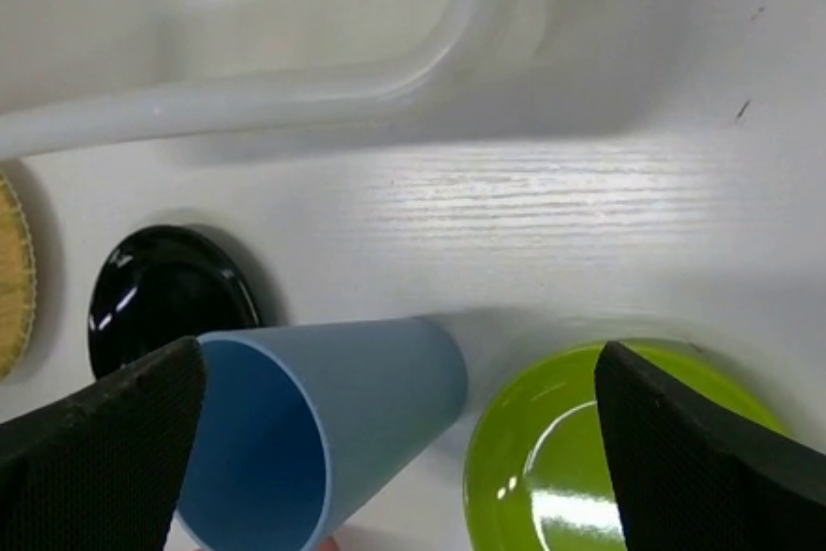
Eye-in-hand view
Which side of the lime plate at pixel (545, 529) do I nudge, right or left, so it ends up farther from the middle of the image?
A) right
B) left
B)
Starting at the middle of the photo, does the path to the black plate at pixel (167, 285) head away from or towards the left border?
A) towards
B) away from
A)
